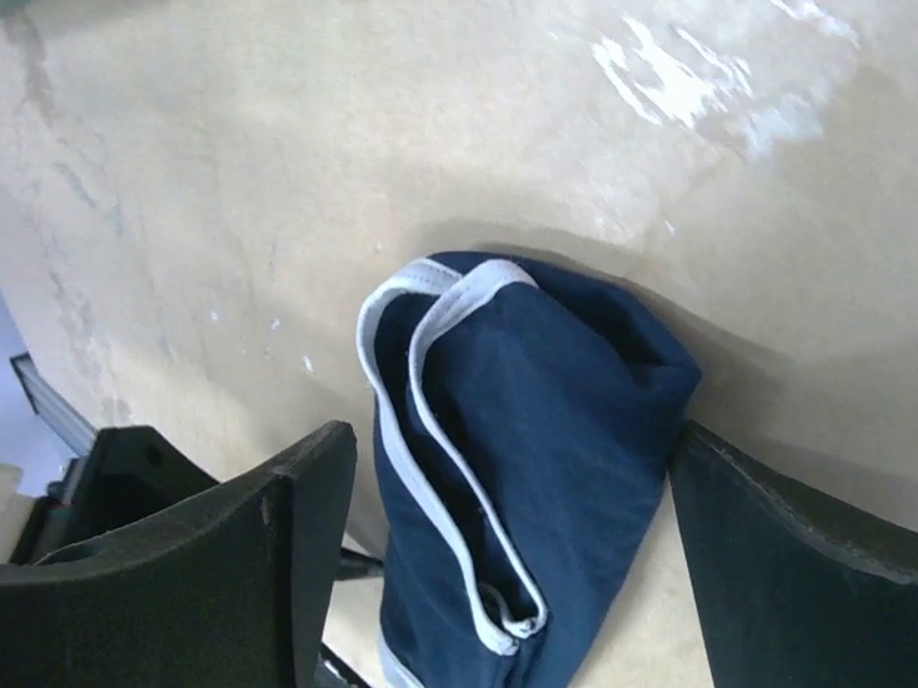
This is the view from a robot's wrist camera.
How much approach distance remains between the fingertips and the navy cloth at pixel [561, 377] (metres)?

0.008 m.

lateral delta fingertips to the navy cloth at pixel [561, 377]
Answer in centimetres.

Something like 1.1 cm to the right.

